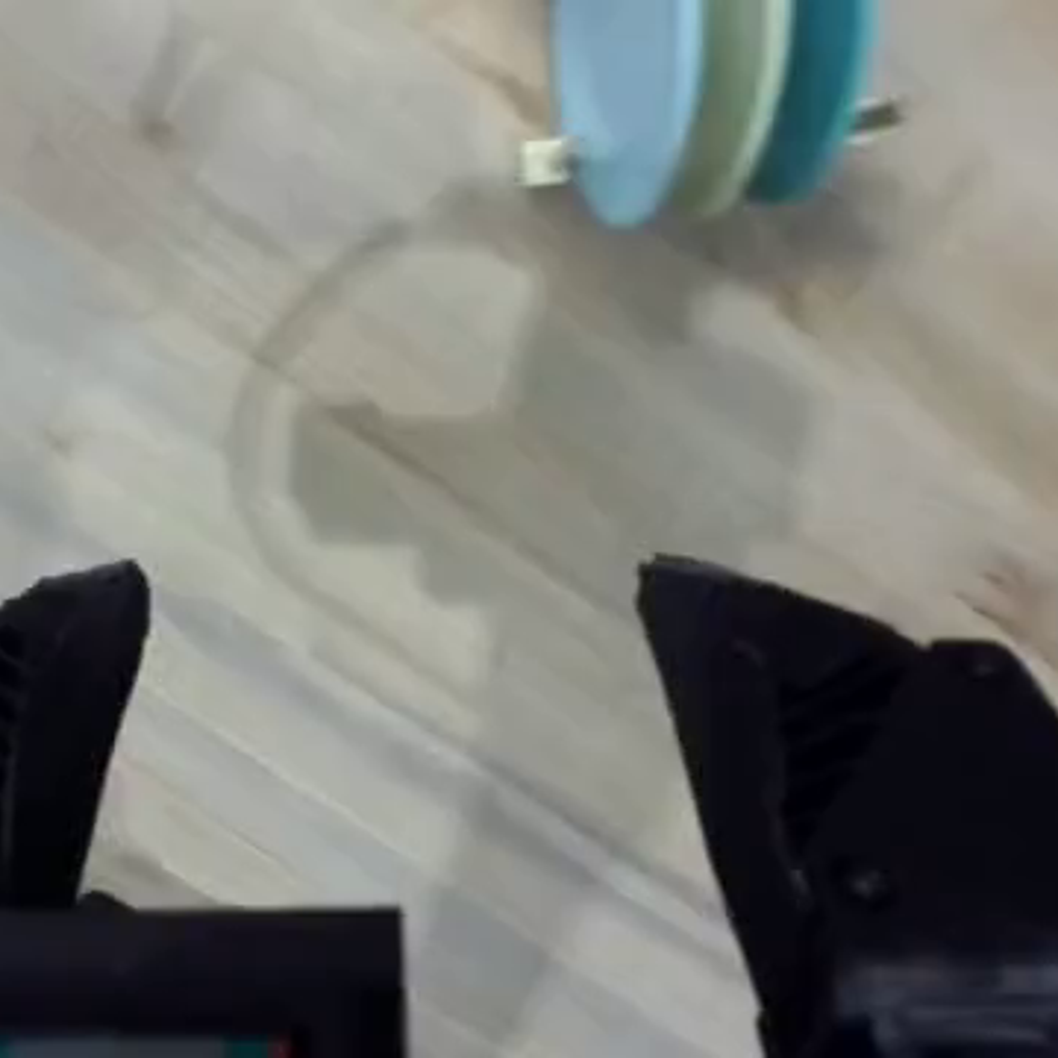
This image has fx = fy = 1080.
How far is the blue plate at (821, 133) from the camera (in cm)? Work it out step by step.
Physical size ~ 2.0 cm
Edges: (783, 92), (854, 111)
Size in the image = sqrt((854 - 783)**2 + (111 - 92)**2) = 73 px
Distance = focal length * physical size / size in the image = 1080 * 2.0 / 73 = 29.6 cm
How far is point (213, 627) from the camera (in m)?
0.46
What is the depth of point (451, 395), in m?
0.43
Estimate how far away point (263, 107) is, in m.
0.40
